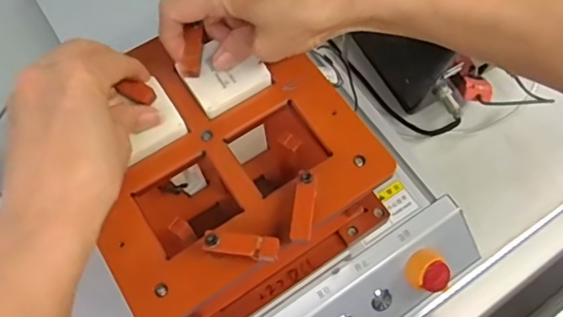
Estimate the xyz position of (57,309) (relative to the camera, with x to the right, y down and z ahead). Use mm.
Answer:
(-100, 68, 238)

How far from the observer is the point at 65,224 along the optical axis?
0.817 feet

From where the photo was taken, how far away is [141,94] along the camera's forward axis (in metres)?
0.35

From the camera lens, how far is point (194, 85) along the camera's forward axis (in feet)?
1.18

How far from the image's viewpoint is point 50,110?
10.33 inches

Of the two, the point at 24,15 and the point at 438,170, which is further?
the point at 438,170

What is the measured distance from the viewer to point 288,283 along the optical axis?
0.41m

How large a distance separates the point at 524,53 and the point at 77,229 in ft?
0.83

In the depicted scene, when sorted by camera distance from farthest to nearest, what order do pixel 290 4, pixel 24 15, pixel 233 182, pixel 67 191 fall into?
pixel 24 15 → pixel 233 182 → pixel 290 4 → pixel 67 191

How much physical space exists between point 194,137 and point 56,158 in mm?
110

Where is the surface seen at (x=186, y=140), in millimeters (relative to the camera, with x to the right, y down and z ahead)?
(-64, -13, 353)

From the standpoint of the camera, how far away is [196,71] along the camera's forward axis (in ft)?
1.17

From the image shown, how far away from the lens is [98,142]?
272mm

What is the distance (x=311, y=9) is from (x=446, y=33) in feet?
0.26

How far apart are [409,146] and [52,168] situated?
20.00 inches

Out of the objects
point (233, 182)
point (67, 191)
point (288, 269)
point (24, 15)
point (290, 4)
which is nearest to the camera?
point (67, 191)

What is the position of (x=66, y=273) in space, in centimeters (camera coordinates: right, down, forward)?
(-10.0, 5.3, 24.5)

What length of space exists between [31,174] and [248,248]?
0.12 metres

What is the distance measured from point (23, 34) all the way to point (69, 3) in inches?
2.35

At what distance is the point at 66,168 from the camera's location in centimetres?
25.8

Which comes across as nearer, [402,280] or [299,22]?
[299,22]

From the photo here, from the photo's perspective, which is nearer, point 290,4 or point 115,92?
point 290,4

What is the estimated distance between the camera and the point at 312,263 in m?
0.42
